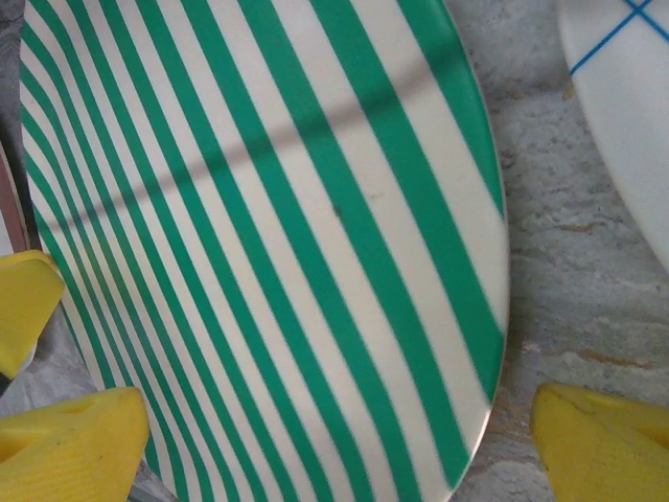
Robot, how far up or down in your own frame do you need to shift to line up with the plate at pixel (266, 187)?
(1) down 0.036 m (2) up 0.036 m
(2)
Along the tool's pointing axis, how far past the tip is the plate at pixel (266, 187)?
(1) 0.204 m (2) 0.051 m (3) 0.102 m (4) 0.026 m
(2)
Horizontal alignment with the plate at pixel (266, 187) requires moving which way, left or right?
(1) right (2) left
(2)
